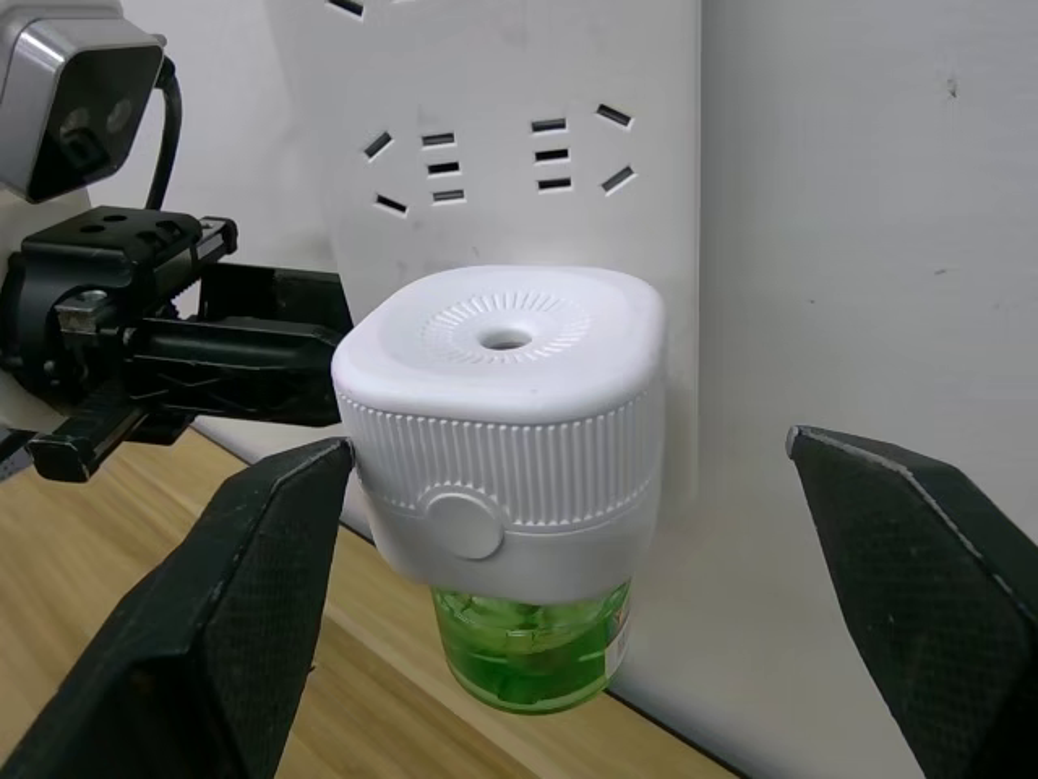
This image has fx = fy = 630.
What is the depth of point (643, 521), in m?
0.106
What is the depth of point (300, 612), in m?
0.080
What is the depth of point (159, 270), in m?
0.167
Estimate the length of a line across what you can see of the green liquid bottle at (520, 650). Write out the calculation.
Physical span ~ 4.0 cm
Opposite edges: (445, 653), (623, 647)
Span in pixels = sqrt((623 - 445)**2 + (653 - 647)**2) = 178 px
